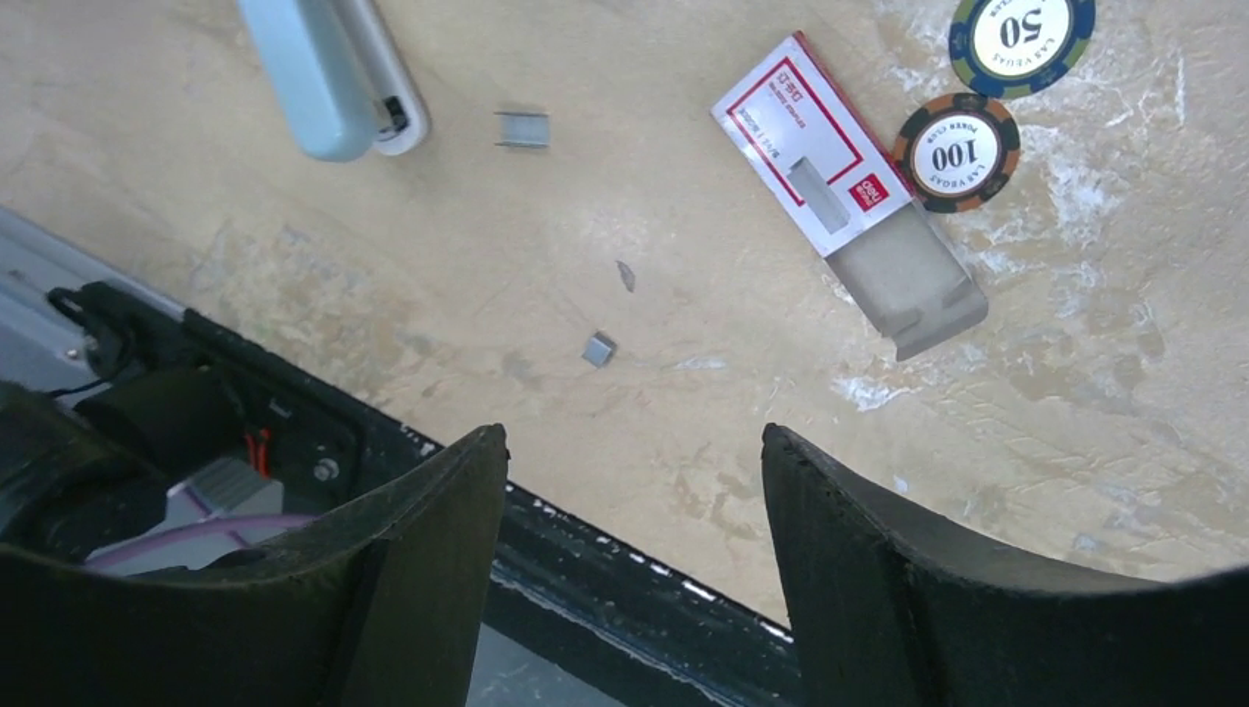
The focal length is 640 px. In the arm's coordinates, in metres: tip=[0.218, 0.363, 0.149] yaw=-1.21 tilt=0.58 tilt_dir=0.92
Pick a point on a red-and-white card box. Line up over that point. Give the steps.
Red-and-white card box: at (787, 117)
Going straight down, the gripper lands at: (737, 323)
Gap right in the image ≈ 0.018 m
Gap up in the image ≈ 0.081 m
Image right, in the arm's axes = (cos(yaw), sin(yaw)) = (cos(-1.21), sin(-1.21)) = (0.353, -0.936)
Image up, in the arm's axes = (-sin(yaw), cos(yaw)) = (0.936, 0.353)
Move = gap right × image right + gap up × image up = 0.018 × (0.353, -0.936) + 0.081 × (0.936, 0.353) = (0.082, 0.012) m
New position = tip + move = (0.218, 0.363) + (0.082, 0.012) = (0.300, 0.375) m
Length of the move = √(0.082² + 0.012²) = 0.083 m
Lined up before moving (within 0.02 m)? 0.083 ≥ 0.02, so no
